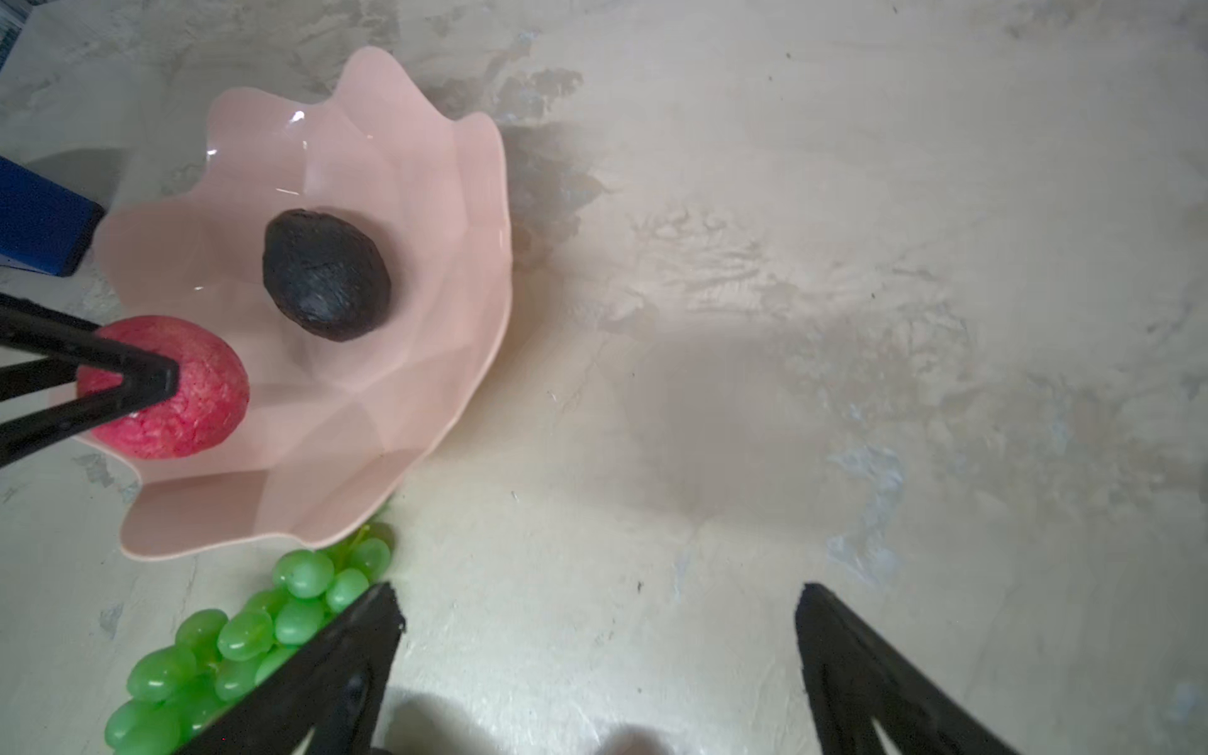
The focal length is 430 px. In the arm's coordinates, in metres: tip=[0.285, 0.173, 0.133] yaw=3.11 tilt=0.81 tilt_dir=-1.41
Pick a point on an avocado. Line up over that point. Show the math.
Avocado: at (324, 268)
Going straight down, the gripper lands at: (642, 565)
Gap right in the picture ≈ -0.150 m
Gap up in the picture ≈ 0.133 m
Picture right, in the arm's axes = (cos(yaw), sin(yaw)) = (cos(3.11), sin(3.11)) = (-1.000, 0.032)
Picture up, in the arm's axes = (-sin(yaw), cos(yaw)) = (-0.032, -1.000)
Move = gap right · picture right + gap up · picture up = -0.150 · (-1.000, 0.032) + 0.133 · (-0.032, -1.000) = (0.146, -0.138) m
Goal = tip + move = (0.285, 0.173) + (0.146, -0.138) = (0.431, 0.035) m
Length of the move = √(0.146² + (-0.138)²) = 0.201 m
Lined up before moving (within 0.02 m)? 0.201 ≥ 0.02, so no
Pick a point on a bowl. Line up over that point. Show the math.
Bowl: at (354, 407)
Going straight down, the gripper lands at: (642, 565)
Gap right in the picture ≈ -0.163 m
Gap up in the picture ≈ 0.079 m
Picture right, in the arm's axes = (cos(yaw), sin(yaw)) = (cos(3.11), sin(3.11)) = (-1.000, 0.032)
Picture up, in the arm's axes = (-sin(yaw), cos(yaw)) = (-0.032, -1.000)
Move = gap right · picture right + gap up · picture up = -0.163 · (-1.000, 0.032) + 0.079 · (-0.032, -1.000) = (0.160, -0.084) m
Goal = tip + move = (0.285, 0.173) + (0.160, -0.084) = (0.445, 0.089) m
Length of the move = √(0.160² + (-0.084)²) = 0.181 m
Lined up before moving (within 0.02 m)? 0.181 ≥ 0.02, so no
